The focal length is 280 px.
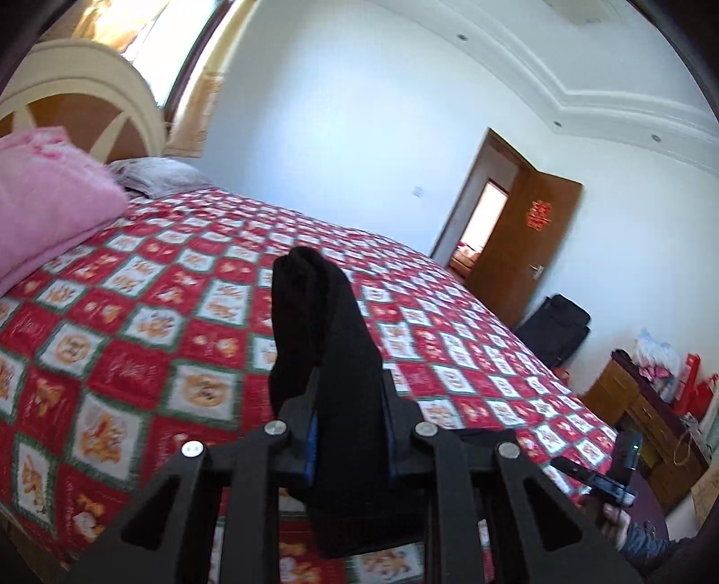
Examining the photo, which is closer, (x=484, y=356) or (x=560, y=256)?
(x=484, y=356)

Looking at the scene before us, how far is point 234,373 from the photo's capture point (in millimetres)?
321

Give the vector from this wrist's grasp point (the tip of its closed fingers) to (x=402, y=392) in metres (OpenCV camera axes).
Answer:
(0.088, 0.111, 0.314)

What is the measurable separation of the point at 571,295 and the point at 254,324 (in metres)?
2.771

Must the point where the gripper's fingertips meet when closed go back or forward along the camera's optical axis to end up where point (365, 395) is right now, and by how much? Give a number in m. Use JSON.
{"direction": "back", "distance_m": 0.044}

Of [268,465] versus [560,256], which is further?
[560,256]

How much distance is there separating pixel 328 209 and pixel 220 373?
2.287m

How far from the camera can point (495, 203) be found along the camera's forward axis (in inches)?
172.95

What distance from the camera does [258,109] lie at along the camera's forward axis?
1785 millimetres

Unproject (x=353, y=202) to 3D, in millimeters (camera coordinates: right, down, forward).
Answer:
(20, -947, 2400)

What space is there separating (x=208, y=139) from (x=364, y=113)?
1370 mm

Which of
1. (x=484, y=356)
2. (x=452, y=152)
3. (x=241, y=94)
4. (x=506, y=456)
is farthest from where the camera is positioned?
(x=452, y=152)

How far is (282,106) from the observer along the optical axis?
1820mm

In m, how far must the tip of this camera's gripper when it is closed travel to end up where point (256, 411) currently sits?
0.209

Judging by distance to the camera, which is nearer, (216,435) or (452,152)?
(216,435)

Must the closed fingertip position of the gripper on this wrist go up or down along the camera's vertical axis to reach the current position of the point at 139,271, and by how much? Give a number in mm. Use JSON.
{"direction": "up", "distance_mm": 100}

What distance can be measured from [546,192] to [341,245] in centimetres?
267.5

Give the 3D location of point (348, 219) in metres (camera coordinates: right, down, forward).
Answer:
(-0.025, -0.808, 2.464)

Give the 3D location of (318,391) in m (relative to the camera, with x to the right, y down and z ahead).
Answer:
(-0.011, 0.028, 0.087)

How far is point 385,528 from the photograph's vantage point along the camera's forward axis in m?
0.080

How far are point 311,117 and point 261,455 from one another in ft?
8.236

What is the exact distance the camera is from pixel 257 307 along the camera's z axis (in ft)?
1.577

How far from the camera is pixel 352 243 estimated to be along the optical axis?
1.297 m

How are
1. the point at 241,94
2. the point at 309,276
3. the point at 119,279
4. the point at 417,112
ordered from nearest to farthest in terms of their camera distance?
the point at 309,276 < the point at 119,279 < the point at 241,94 < the point at 417,112

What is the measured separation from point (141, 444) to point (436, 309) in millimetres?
835

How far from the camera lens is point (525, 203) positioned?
8.418 ft

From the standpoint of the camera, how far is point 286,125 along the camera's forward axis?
6.296 ft
